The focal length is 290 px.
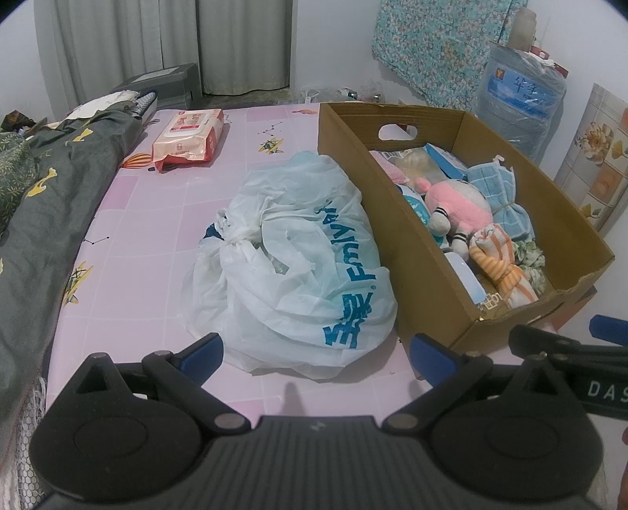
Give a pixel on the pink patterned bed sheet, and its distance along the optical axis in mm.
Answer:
(157, 204), 390 mm

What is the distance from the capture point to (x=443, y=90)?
1128 mm

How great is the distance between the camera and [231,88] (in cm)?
198.7

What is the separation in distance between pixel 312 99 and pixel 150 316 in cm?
196.8

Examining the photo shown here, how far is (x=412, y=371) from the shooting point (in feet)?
0.860

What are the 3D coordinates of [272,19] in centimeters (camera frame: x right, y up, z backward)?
(-32.7, 188.0, -158.3)

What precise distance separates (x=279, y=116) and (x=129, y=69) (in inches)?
84.63

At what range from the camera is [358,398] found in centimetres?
24.5

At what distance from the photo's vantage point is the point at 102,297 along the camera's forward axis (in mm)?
276

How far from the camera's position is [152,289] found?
0.294m

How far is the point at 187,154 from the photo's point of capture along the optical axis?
0.446 metres

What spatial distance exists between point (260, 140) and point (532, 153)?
2.633 feet

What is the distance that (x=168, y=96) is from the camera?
1422 millimetres

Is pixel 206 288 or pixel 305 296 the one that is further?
pixel 206 288

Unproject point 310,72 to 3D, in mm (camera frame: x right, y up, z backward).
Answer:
(-42, 1444, -1800)

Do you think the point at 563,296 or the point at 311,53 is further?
the point at 311,53

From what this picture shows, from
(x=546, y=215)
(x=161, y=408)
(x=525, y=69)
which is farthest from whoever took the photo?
(x=525, y=69)

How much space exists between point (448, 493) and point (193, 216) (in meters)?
0.409
